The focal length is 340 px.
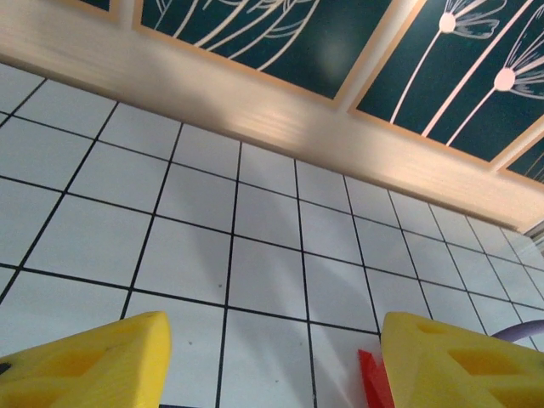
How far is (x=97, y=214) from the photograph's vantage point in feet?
1.23

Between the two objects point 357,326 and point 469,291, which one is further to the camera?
point 469,291

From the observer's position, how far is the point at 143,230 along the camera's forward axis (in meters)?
0.38

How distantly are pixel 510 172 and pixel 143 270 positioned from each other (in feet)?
2.30

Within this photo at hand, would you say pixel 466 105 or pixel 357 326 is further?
pixel 466 105

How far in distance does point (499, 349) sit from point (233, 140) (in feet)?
1.71

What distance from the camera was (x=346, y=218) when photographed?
1.784 ft

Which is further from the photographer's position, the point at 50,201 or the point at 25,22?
the point at 25,22

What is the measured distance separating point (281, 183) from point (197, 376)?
0.31 metres

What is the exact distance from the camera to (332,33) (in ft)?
1.56

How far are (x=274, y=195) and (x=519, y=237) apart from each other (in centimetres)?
60.3

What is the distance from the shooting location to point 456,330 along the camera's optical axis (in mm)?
78

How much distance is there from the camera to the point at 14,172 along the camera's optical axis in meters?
0.37

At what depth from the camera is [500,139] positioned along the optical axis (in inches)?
24.05

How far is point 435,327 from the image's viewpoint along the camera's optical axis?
3.15 inches

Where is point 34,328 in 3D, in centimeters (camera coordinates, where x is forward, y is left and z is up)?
(28.1, 20.0, -10.4)

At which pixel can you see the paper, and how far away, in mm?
(372,382), 370 mm

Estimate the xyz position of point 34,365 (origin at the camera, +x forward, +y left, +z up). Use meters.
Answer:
(0.064, 0.046, -0.031)
